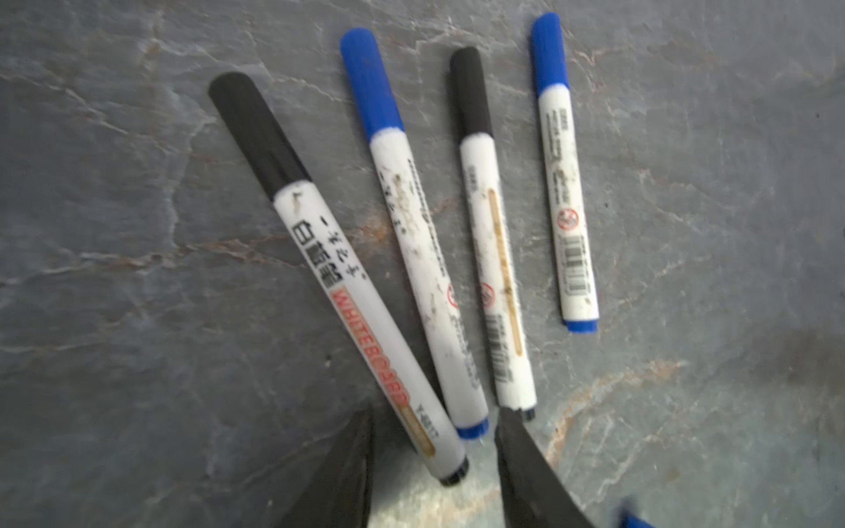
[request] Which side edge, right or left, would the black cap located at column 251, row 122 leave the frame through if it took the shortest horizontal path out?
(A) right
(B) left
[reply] B
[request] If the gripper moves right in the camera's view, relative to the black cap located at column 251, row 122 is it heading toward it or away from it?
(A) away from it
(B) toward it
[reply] A
